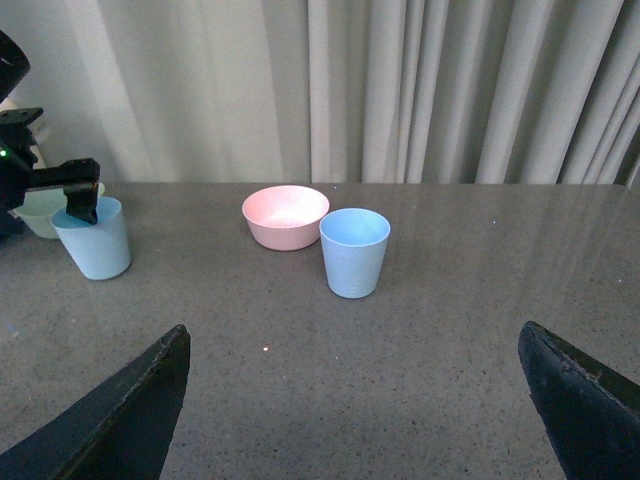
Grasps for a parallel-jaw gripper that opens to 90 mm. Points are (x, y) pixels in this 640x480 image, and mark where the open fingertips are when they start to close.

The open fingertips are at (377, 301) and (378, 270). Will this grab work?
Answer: No

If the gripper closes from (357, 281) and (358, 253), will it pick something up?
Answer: Yes

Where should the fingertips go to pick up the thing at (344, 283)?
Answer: [[311, 261], [394, 267]]

